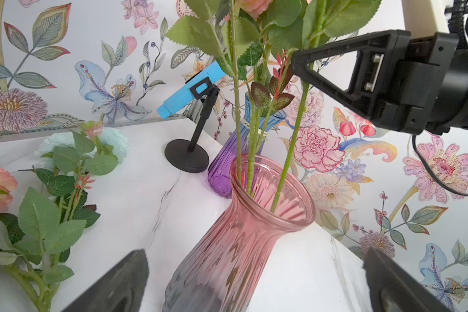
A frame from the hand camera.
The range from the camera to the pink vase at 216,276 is 239 millimeters.
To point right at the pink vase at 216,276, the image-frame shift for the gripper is down.
